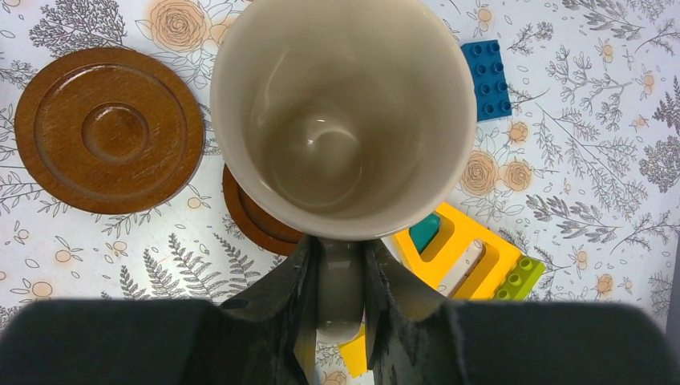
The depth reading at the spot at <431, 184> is 12.6cm.
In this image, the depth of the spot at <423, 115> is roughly 13.7cm.
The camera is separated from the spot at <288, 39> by 12.1cm.
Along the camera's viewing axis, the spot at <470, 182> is 29.9cm out.
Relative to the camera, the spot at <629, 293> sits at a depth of 34.0cm.
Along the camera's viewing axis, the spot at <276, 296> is 8.0cm out.
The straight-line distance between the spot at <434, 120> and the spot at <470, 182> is 18.2cm.
